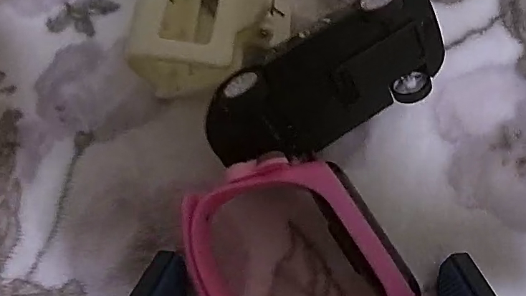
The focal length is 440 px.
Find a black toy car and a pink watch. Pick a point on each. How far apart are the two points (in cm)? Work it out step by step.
Black toy car: pixel (366, 57), depth ≈ 11.5 cm
Pink watch: pixel (358, 235), depth ≈ 10.3 cm
Offset across the image ≈ 4.5 cm
Depth offset = 11.5 − 10.3 = 1.2 cm
Total distance = √(offset across the image² + depth offset²) = √(4.5² + 1.2²) = 4.7 cm
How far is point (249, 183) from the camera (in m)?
0.111
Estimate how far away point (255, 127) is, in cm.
11.3
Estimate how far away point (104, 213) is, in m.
0.132
